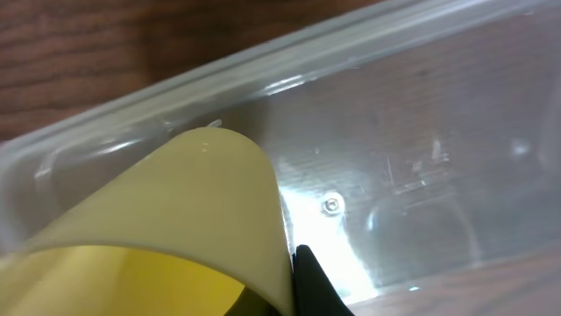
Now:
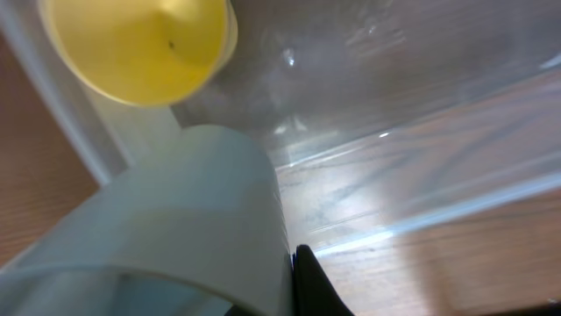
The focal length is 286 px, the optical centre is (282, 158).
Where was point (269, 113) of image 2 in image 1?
hidden
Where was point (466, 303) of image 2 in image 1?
out of view
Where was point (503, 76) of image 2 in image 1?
[536, 234]
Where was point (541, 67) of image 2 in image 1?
out of view
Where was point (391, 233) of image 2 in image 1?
out of view
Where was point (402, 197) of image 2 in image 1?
out of view
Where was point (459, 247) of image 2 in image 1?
out of view
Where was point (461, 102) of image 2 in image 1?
[492, 255]
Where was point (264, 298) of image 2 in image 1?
on the gripper
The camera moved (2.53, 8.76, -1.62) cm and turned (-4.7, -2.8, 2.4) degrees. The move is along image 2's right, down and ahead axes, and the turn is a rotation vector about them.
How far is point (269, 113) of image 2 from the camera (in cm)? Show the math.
In image 1: hidden, so can't triangulate
Depth ≈ 21.9 cm
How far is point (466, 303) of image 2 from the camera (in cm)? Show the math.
In image 1: out of view, so can't triangulate
Depth ≈ 28.1 cm
